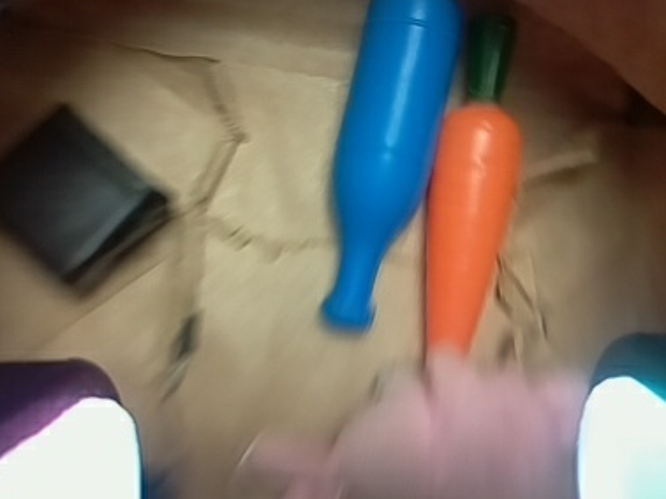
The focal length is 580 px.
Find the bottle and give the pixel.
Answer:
(392, 140)

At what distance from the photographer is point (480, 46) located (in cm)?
18.0

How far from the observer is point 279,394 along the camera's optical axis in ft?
0.611

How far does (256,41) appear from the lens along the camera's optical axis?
7.59 inches

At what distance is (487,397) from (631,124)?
0.344 ft

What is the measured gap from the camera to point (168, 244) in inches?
7.35

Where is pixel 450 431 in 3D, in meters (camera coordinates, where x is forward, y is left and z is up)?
(0.168, -0.033, -0.051)

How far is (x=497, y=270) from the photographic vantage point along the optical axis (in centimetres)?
19.3

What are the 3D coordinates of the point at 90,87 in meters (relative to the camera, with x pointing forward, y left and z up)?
(0.186, 0.080, 0.053)

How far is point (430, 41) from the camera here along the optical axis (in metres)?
0.170

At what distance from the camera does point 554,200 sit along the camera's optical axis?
0.197m

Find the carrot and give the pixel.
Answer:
(471, 208)

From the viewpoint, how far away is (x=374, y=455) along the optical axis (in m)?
0.171

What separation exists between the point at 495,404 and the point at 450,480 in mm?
25

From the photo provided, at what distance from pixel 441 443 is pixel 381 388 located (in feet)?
0.082

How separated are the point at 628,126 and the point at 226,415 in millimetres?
163
